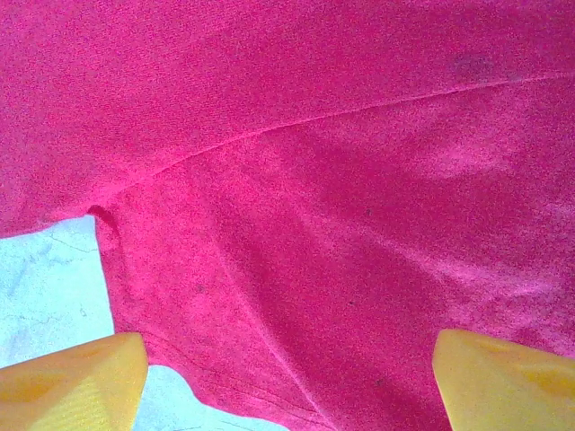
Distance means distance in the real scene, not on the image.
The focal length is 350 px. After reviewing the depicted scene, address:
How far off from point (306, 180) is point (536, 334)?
0.087 meters

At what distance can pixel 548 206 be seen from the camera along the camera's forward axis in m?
0.094

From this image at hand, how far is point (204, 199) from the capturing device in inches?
5.72

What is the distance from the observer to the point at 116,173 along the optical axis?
0.514ft

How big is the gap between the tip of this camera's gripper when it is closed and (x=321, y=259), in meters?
0.047

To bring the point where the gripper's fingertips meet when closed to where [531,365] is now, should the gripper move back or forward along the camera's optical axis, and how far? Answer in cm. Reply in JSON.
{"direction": "back", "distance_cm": 2.2}

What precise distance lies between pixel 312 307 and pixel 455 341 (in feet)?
0.222

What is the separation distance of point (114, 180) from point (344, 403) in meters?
0.141

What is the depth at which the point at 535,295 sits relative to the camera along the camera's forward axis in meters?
0.104

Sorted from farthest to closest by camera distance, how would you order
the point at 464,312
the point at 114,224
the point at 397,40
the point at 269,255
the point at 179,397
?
the point at 179,397, the point at 114,224, the point at 269,255, the point at 464,312, the point at 397,40

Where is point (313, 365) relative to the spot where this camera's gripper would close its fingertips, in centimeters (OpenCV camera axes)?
(1.1, 2.7, 5.5)

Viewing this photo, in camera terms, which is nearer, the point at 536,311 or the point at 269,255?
the point at 536,311

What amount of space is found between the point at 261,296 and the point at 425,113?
9.3cm

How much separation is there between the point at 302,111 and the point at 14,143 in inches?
6.26

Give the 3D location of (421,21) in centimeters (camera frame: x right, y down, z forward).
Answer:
(3.6, -5.1, 9.1)

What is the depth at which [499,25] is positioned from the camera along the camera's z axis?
3.34 inches

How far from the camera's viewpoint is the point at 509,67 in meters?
0.087

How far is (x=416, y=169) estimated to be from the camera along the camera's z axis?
0.108 metres

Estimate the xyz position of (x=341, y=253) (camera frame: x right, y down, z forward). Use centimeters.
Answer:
(2.1, 1.3, 12.8)

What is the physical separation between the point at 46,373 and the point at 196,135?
8.9 centimetres

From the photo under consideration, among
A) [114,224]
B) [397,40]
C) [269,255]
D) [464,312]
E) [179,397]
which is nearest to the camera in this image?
[397,40]

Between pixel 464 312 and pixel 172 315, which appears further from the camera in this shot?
pixel 172 315

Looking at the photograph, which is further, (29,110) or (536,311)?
(29,110)

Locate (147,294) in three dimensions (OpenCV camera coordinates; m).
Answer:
(-0.071, 0.040, 0.184)

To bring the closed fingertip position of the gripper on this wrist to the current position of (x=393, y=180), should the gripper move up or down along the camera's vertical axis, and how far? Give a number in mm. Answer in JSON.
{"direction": "up", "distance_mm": 46}

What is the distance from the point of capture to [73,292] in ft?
0.725

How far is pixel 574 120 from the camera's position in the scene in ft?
0.281
